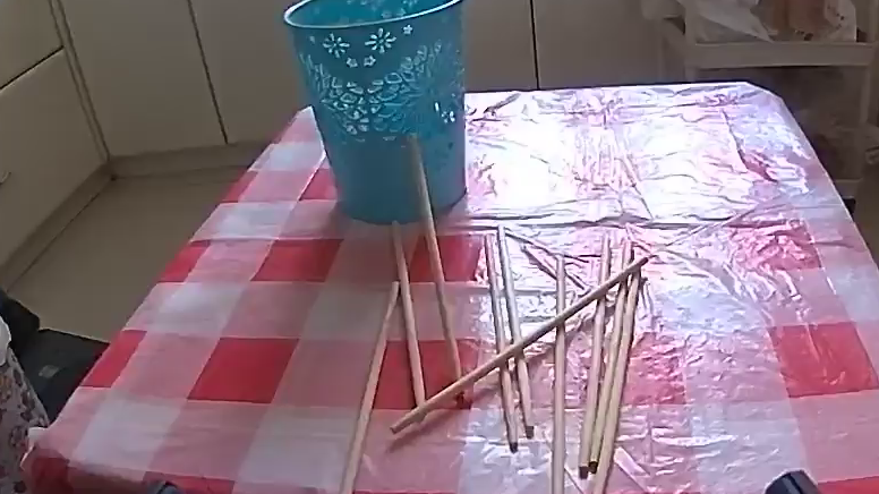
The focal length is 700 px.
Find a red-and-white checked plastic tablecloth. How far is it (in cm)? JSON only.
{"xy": [701, 214], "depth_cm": 47.9}
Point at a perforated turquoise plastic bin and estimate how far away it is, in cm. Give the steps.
Pixel: (381, 101)
Edges: (308, 101), (464, 101)
Span in pixels = 464 − 308 = 156 px
Actual span ≈ 10.9 cm
Distance = focal length × actual span / span in pixels = 700 × 10.9 / 156 = 48.9 cm
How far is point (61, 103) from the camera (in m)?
1.41
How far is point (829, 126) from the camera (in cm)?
112.5
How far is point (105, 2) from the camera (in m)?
1.35
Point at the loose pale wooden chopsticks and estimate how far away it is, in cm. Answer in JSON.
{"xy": [525, 340], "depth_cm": 37.9}
